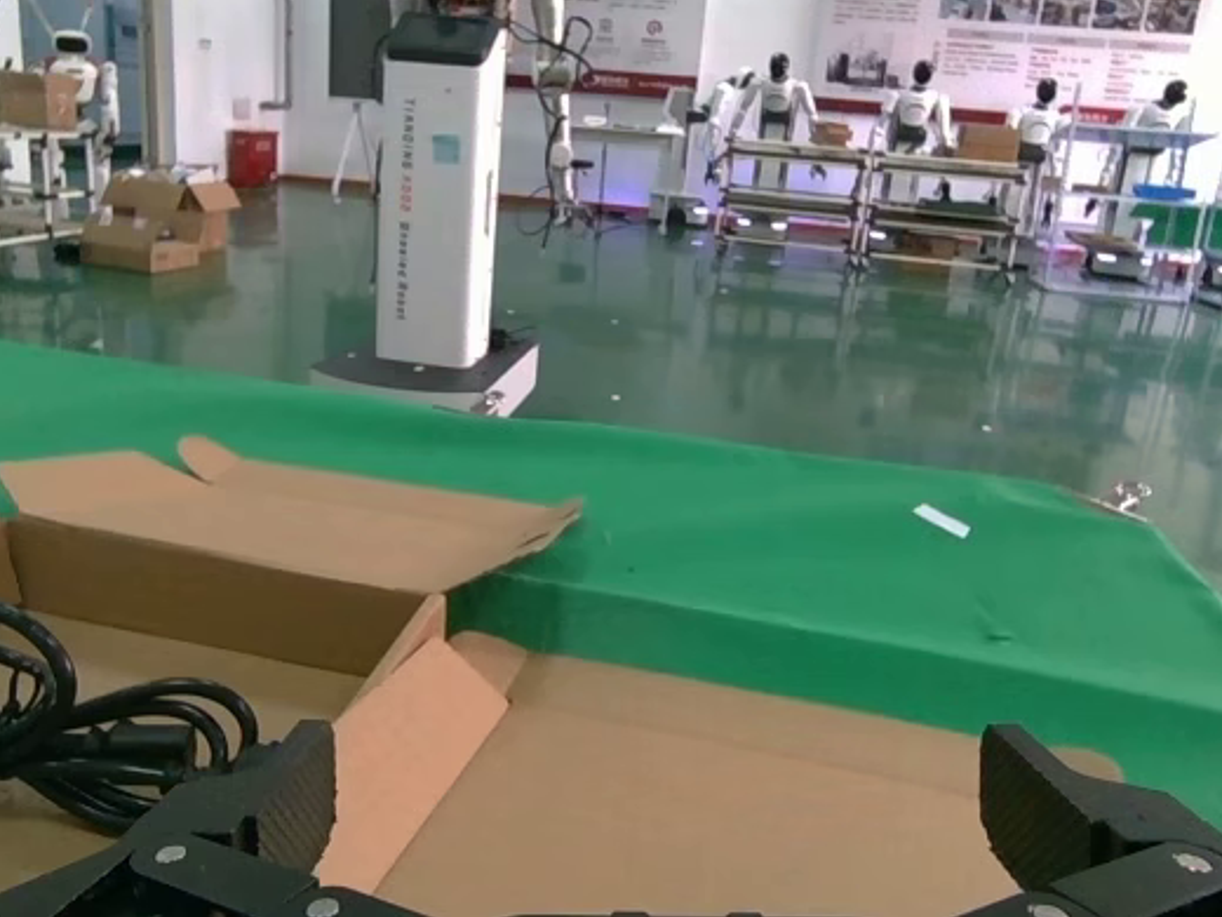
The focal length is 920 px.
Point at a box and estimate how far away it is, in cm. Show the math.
Position in the image: (983, 144)
Edge pixels: (960, 140), (1019, 146)
Size in pixels = sqrt((1019 - 960)^2 + (146 - 140)^2) = 59 px
True size: about 34.1 cm
Depth = focal length * true size / size in pixels = 920 * 34.1 / 59 = 531.7 cm
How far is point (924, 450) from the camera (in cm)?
302.3
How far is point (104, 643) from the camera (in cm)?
46.7
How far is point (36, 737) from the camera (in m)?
0.341
